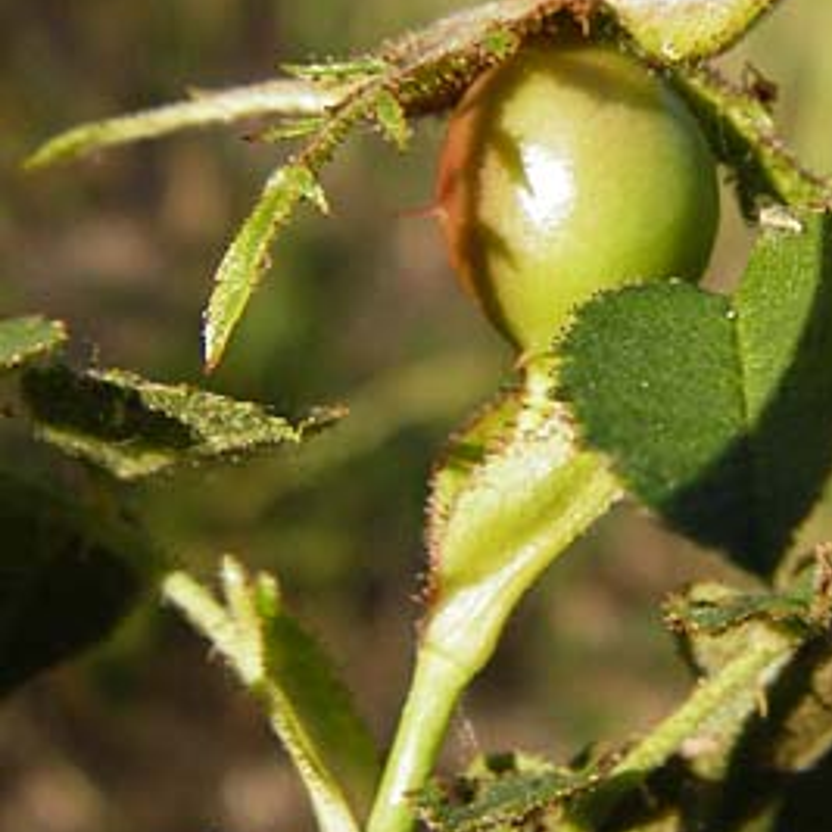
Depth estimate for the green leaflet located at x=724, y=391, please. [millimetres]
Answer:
about 128mm
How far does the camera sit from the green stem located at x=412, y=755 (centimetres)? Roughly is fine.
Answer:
about 15cm
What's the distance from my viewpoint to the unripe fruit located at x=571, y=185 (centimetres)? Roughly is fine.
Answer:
about 14cm
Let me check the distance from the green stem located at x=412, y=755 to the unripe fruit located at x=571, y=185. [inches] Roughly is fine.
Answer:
about 1in
